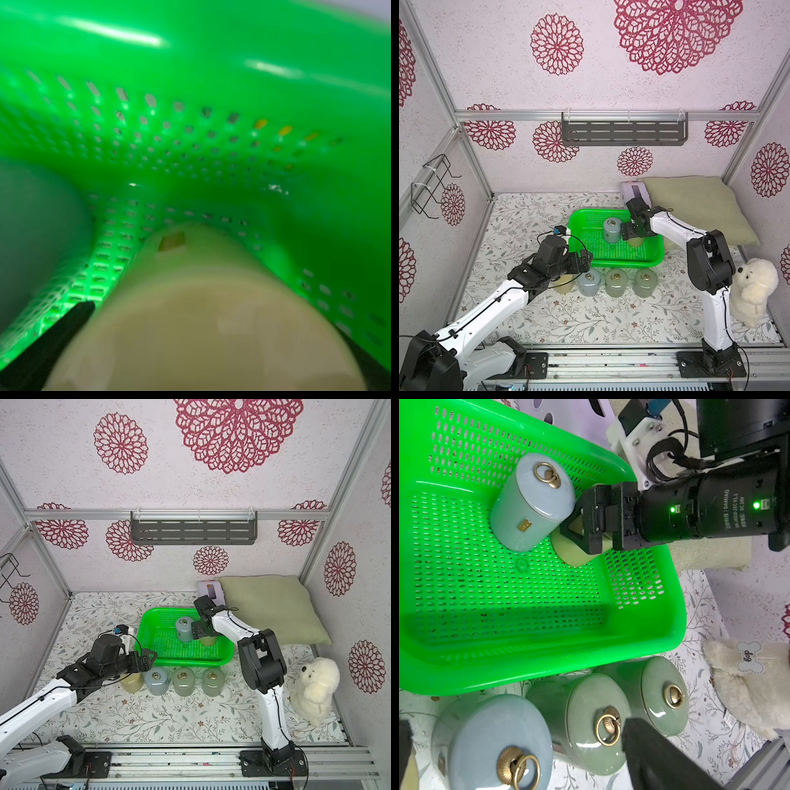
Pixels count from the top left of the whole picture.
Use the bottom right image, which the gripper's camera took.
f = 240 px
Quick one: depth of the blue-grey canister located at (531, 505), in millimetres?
243 millimetres
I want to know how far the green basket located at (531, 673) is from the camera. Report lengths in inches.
6.8 inches
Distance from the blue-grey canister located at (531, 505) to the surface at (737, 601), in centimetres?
66.1 centimetres
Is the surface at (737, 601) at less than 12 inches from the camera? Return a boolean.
false
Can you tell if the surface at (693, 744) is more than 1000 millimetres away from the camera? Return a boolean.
false
